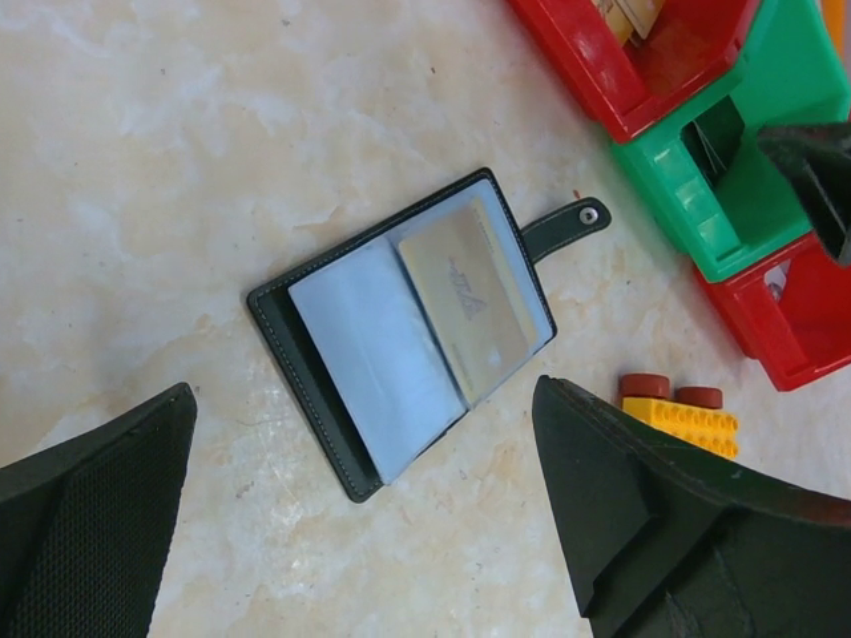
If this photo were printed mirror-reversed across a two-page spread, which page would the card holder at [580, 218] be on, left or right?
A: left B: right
A
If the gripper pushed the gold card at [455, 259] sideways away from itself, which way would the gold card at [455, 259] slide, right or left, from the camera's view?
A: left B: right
B
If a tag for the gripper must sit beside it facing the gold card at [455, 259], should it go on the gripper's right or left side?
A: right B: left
A
